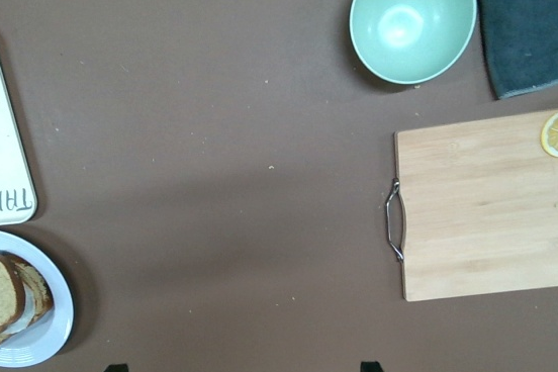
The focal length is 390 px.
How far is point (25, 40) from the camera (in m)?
0.490
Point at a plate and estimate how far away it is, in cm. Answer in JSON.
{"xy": [32, 346], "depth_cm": 58.7}
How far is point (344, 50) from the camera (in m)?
0.475
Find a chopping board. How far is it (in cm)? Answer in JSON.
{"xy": [497, 210], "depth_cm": 51.2}
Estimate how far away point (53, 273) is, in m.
0.548
